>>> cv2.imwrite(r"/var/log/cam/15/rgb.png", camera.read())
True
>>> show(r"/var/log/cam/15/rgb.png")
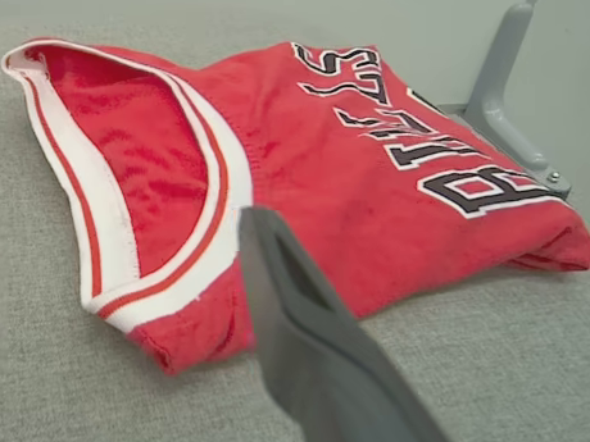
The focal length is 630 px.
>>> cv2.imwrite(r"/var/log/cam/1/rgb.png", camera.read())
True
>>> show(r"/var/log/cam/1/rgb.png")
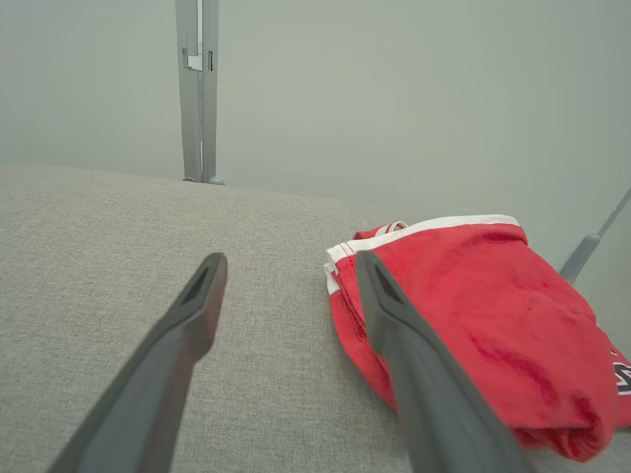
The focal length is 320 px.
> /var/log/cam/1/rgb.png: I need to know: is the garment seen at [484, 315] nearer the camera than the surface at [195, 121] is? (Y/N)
Y
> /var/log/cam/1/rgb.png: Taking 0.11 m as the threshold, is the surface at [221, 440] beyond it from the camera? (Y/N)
Y
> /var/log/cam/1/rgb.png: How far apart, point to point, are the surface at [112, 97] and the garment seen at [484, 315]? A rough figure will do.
about 0.74 m
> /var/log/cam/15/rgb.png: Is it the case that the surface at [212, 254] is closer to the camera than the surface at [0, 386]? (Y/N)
N
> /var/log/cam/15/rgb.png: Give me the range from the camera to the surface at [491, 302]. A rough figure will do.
about 0.28 m
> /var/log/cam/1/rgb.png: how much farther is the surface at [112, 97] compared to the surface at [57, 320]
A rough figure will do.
about 0.42 m
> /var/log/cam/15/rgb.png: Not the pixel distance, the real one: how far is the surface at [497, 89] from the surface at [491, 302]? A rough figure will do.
about 0.86 m
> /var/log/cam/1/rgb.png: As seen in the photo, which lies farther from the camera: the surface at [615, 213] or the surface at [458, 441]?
the surface at [615, 213]
